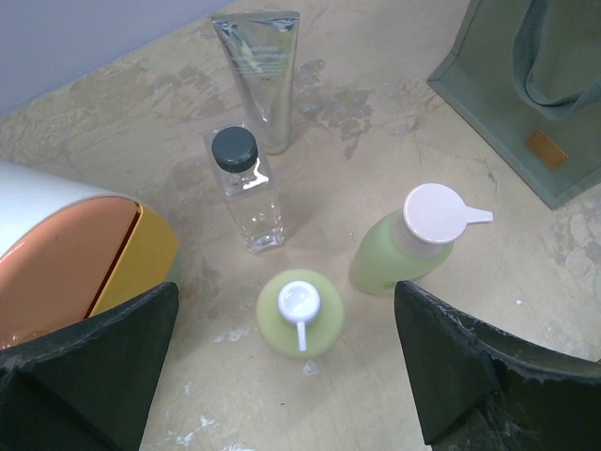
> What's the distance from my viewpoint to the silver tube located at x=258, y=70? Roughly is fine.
36 cm.
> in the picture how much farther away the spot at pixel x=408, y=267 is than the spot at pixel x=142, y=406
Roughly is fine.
20 cm.
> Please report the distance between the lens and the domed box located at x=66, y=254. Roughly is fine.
21 cm.
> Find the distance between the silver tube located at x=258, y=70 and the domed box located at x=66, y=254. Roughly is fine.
24 cm.
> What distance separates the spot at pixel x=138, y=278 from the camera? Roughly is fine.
29 cm.
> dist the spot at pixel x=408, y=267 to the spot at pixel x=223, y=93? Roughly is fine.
37 cm.
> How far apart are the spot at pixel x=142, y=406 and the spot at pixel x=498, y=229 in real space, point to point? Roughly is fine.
45 cm.
